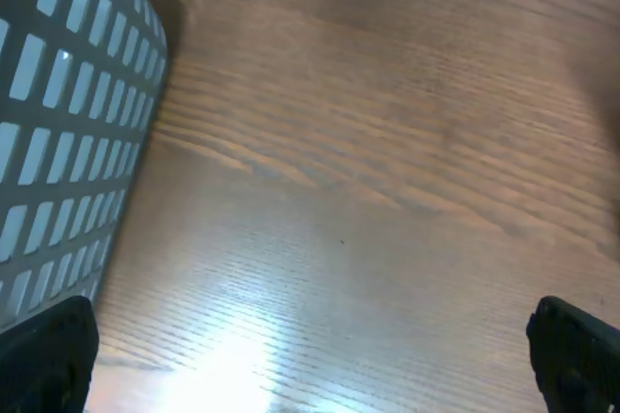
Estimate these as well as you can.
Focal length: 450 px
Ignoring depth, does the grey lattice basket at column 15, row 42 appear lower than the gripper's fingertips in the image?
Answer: no
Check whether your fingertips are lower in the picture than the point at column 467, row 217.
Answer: yes
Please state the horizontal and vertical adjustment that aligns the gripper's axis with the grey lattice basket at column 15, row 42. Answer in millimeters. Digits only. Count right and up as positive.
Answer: (-111, 40)
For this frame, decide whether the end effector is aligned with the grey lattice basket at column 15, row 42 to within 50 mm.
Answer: no
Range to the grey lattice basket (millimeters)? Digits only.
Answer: 171
